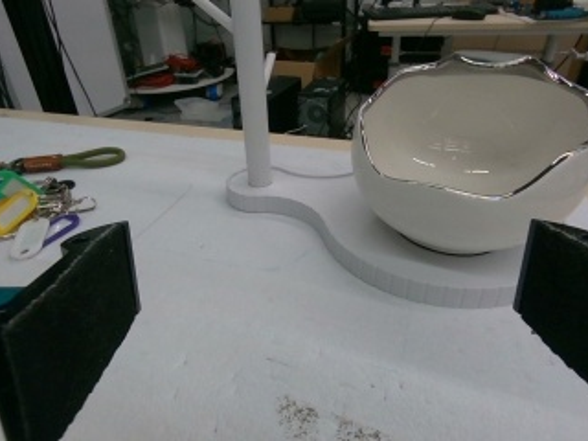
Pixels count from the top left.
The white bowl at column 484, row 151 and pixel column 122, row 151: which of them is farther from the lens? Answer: pixel column 122, row 151
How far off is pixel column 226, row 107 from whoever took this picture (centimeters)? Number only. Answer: 263.2
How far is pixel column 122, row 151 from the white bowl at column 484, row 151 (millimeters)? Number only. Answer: 348
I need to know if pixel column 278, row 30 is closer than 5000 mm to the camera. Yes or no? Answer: Yes
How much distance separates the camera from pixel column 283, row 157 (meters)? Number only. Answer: 0.407
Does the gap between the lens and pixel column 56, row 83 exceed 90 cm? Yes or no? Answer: Yes
